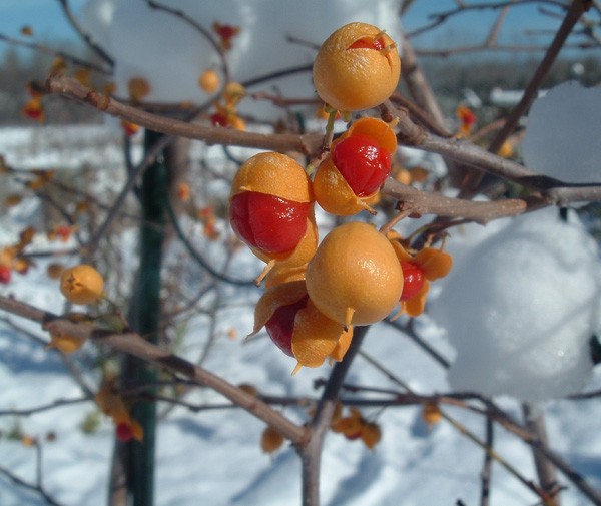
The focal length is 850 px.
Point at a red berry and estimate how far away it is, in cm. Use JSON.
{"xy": [268, 221], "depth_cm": 7.4}
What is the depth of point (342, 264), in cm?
7.1
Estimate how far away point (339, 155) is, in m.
0.074
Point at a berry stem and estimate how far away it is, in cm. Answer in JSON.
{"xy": [330, 129], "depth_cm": 7.5}
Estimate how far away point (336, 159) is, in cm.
7.4
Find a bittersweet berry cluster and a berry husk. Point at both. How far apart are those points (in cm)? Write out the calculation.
Bittersweet berry cluster: at (338, 188), depth ≈ 7.5 cm
Berry husk: at (355, 276), depth ≈ 7.1 cm
Difference across the image ≈ 0.8 cm
Depth difference = 7.5 - 7.1 = 0.4 cm
Total distance = sqrt(difference across the image^2 + depth difference^2) = sqrt(0.8^2 + 0.4^2) = 0.9 cm
